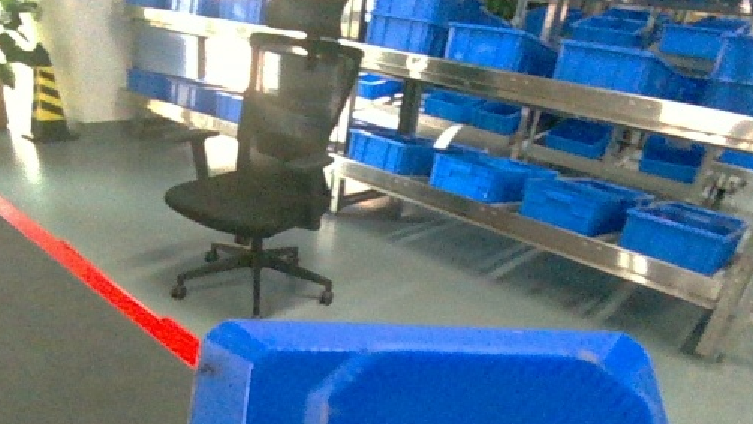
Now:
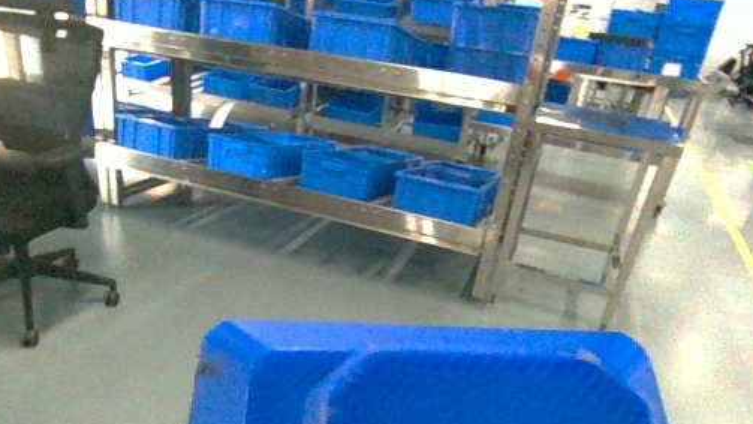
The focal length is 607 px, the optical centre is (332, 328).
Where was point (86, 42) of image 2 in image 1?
[344, 63]
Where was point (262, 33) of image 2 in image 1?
[507, 60]
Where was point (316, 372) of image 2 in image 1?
on the gripper
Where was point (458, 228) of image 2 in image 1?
[691, 276]
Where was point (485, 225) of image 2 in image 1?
[724, 277]
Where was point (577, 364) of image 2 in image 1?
on the gripper
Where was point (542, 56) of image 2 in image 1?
out of view
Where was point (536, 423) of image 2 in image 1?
on the gripper
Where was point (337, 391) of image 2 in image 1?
on the gripper
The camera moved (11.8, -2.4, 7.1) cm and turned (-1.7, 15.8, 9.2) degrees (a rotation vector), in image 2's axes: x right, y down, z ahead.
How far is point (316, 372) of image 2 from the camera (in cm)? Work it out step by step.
Match in image 1: it moves with the camera, so can't triangulate
Depth: about 6.9 cm
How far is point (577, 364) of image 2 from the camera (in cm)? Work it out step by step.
Match in image 1: it moves with the camera, so can't triangulate
Depth: about 6.4 cm
